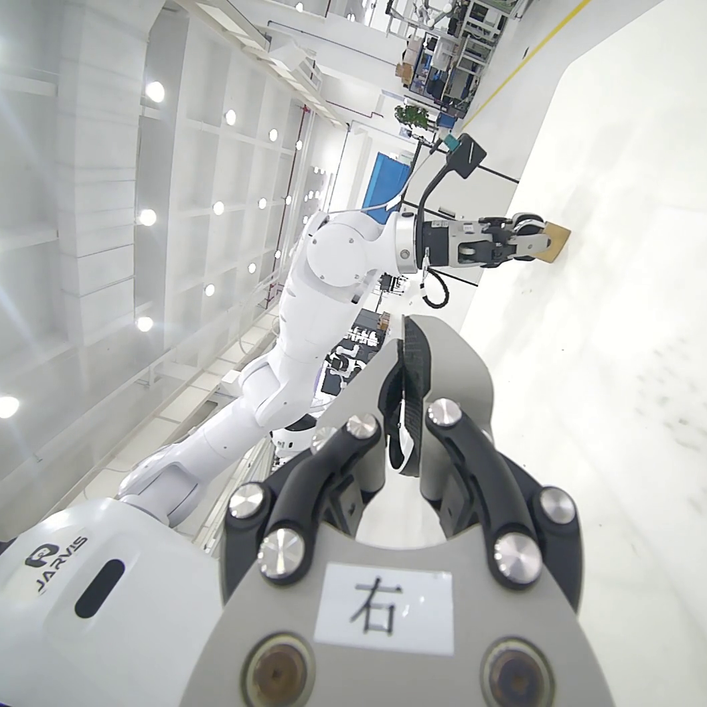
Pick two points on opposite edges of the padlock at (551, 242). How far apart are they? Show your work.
True size ≈ 4.4 cm
Edge pixels: (543, 261), (559, 226)
Size in the image = √((559 − 543)² + (261 − 226)²) = 38 px
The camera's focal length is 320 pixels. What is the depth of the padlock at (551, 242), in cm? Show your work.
Depth = focal length × true size ÷ size in the image = 320 × 4.4 ÷ 38 = 37.1 cm
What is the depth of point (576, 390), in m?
0.299
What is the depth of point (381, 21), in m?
5.315
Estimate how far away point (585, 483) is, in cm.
25.8
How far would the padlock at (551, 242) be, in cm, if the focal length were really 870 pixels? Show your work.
Depth = focal length × true size ÷ size in the image = 870 × 4.4 ÷ 38 = 100.7 cm
